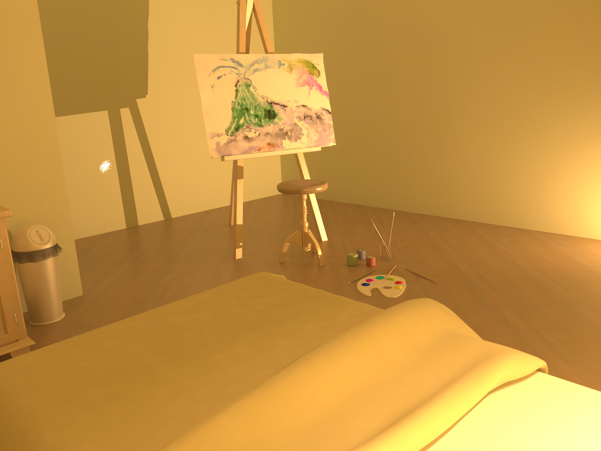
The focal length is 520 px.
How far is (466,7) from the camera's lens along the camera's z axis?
4188 millimetres

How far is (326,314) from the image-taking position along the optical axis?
1.74m

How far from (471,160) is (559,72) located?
0.94 m

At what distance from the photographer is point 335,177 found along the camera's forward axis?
5562 mm

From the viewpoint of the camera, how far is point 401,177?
4.97 metres

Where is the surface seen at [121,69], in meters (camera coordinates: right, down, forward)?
(-1.58, -1.38, 4.61)

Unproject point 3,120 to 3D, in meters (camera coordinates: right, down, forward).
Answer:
(-1.58, -0.56, 2.76)

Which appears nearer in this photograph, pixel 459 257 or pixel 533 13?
pixel 459 257

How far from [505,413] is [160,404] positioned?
32.5 inches

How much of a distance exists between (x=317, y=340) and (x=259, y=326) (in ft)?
0.70

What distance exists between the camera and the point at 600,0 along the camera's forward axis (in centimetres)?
354

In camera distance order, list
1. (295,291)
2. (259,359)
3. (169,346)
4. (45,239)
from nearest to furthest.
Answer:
(259,359), (169,346), (295,291), (45,239)

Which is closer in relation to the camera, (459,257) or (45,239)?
(45,239)

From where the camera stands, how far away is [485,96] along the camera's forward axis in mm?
4228

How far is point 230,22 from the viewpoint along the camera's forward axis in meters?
5.35

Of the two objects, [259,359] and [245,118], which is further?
[245,118]

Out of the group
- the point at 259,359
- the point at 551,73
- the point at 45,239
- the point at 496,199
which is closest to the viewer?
the point at 259,359

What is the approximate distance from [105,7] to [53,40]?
547mm

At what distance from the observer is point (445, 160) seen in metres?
4.60

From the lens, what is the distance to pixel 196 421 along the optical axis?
46.7 inches

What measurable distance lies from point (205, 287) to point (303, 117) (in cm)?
154

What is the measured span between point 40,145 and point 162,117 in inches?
83.9

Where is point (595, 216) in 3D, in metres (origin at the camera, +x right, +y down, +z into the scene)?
(2.17, -0.07, 3.83)
